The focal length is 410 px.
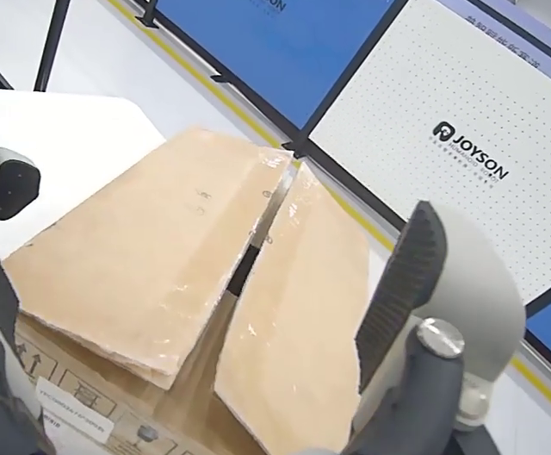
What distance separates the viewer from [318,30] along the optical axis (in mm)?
2304

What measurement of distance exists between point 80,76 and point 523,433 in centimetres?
246.1

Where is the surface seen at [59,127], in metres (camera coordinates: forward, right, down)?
(0.576, -0.328, -0.140)

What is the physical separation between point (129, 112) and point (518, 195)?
202.4 centimetres

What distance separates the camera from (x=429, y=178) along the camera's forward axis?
7.657ft

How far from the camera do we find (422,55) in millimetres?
2157

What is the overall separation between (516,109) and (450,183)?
46.1 cm

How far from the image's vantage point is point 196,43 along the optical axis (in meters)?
2.662

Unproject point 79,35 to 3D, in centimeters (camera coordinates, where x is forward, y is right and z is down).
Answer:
(208.0, -109.2, -102.8)

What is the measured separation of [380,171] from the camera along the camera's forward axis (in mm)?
2451

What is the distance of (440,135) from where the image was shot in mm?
2242

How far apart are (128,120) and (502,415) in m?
1.914

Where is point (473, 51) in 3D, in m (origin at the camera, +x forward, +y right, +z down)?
(2.052, 0.935, -0.822)

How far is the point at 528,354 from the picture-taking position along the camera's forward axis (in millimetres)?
2381

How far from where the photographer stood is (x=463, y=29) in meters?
2.037

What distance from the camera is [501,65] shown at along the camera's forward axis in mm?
2015
